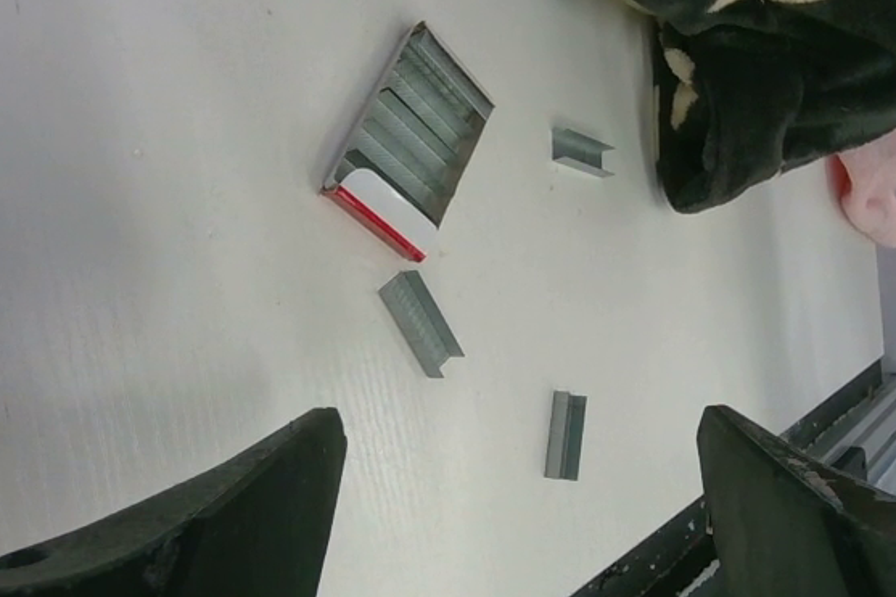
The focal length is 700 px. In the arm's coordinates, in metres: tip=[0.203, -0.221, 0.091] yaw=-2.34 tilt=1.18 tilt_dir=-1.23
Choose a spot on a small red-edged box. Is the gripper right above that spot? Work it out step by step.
Small red-edged box: at (411, 142)
Where the gripper would land: (310, 415)
Gap right in the picture ~ 0.028 m
Gap up in the picture ~ 0.089 m
Picture right, in the arm's axes = (cos(yaw), sin(yaw)) = (cos(-2.34), sin(-2.34)) = (-0.696, -0.718)
Picture up, in the arm's axes = (-sin(yaw), cos(yaw)) = (0.718, -0.696)
Move = gap right * picture right + gap up * picture up = 0.028 * (-0.696, -0.718) + 0.089 * (0.718, -0.696) = (0.044, -0.082) m
New position = tip + move = (0.203, -0.221) + (0.044, -0.082) = (0.247, -0.303) m
Length of the move = sqrt(0.044**2 + (-0.082)**2) = 0.093 m
Lined up (within 0.02 m)? 0.093 >= 0.02, so no
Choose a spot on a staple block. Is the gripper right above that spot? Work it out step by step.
Staple block: at (406, 298)
Where the gripper would land: (310, 415)
Gap right in the picture ~ 0.034 m
Gap up in the picture ~ 0.038 m
Picture right, in the arm's axes = (cos(yaw), sin(yaw)) = (cos(-2.34), sin(-2.34)) = (-0.696, -0.718)
Picture up, in the arm's axes = (-sin(yaw), cos(yaw)) = (0.718, -0.696)
Move = gap right * picture right + gap up * picture up = 0.034 * (-0.696, -0.718) + 0.038 * (0.718, -0.696) = (0.004, -0.051) m
New position = tip + move = (0.203, -0.221) + (0.004, -0.051) = (0.207, -0.272) m
Length of the move = sqrt(0.004**2 + (-0.051)**2) = 0.051 m
Lined up (within 0.02 m)? 0.051 >= 0.02, so no
